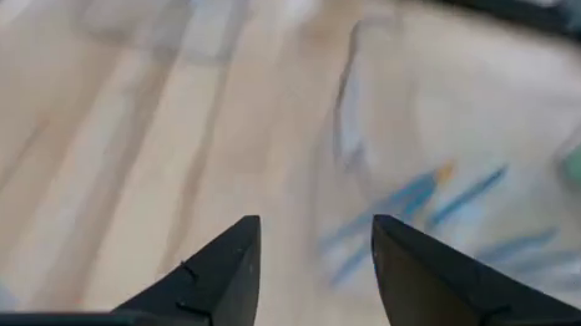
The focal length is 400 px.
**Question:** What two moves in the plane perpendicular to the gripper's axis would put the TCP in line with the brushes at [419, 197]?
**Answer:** 0.106 m right and 0.087 m down.

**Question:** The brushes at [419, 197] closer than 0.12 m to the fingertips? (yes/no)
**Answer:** No.

